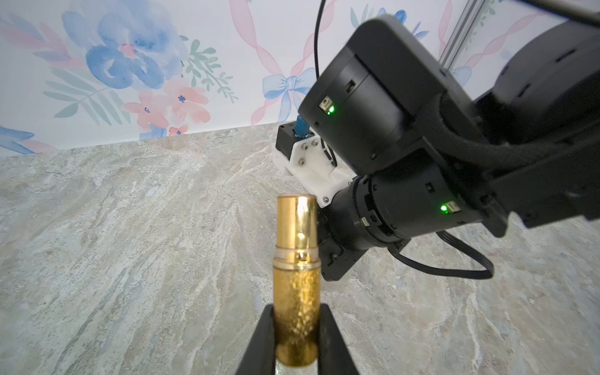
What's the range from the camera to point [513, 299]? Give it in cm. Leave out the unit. 29.4
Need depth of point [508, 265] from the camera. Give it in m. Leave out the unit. 0.330
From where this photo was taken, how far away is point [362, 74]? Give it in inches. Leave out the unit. 4.3
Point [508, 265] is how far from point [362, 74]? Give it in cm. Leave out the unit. 39.5
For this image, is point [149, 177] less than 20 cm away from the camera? no
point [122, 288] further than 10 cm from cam yes
